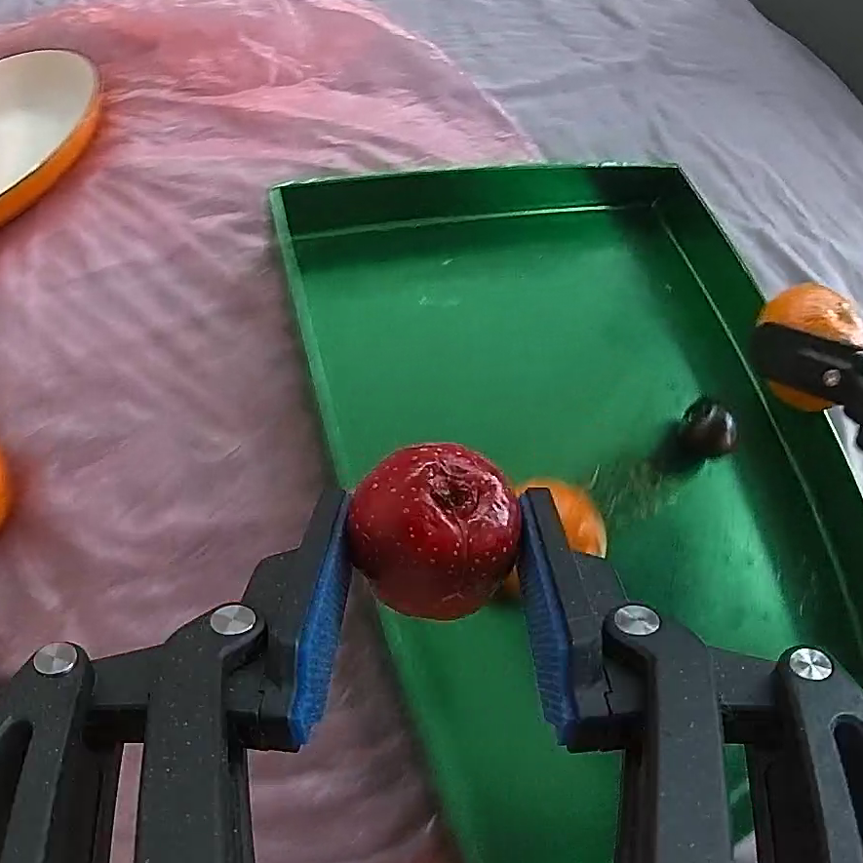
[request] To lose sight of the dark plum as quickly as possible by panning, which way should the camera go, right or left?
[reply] left
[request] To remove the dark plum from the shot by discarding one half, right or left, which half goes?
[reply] right
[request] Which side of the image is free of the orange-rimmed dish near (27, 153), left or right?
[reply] right
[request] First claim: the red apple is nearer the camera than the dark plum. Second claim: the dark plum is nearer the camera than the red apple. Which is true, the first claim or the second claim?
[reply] the first claim
